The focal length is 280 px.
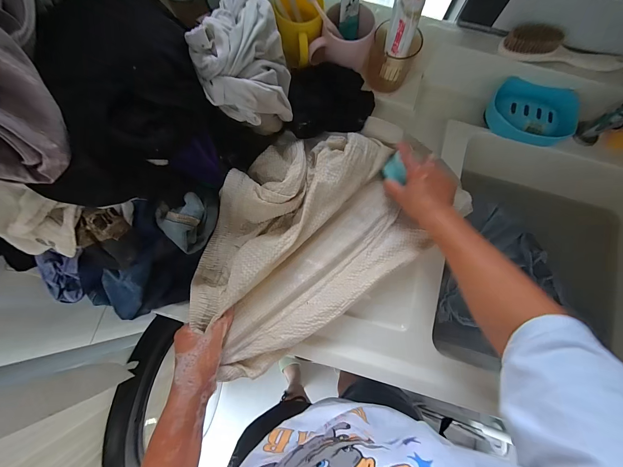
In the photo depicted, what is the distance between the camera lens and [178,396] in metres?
0.329

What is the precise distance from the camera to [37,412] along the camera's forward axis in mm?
412

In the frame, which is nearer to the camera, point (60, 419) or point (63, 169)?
point (63, 169)

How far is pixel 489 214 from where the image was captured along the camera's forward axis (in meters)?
0.612

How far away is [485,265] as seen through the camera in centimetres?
34.1

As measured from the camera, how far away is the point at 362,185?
1.599 feet

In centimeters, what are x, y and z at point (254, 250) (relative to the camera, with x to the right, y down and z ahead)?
(-8.6, 2.6, 41.8)

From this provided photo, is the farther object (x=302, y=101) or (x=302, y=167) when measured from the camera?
(x=302, y=101)

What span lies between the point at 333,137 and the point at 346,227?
15.9cm

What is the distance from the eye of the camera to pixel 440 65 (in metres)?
0.537

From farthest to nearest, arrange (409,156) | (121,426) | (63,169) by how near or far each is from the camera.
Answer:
(121,426)
(409,156)
(63,169)

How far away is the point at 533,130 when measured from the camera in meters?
0.515

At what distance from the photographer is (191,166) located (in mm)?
406

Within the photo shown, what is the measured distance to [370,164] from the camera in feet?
1.590

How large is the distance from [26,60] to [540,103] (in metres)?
0.736

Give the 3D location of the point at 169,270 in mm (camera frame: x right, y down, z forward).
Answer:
(-222, 57, 433)

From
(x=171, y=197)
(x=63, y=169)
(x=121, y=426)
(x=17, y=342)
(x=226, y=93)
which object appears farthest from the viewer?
(x=121, y=426)

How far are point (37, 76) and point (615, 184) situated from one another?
3.269 feet

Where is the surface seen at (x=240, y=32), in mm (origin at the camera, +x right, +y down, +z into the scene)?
(-88, -250, 346)

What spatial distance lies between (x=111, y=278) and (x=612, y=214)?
39.15 inches

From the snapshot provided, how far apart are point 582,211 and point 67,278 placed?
3.449 ft

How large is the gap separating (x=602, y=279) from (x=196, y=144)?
0.858 meters

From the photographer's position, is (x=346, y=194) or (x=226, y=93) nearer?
(x=226, y=93)
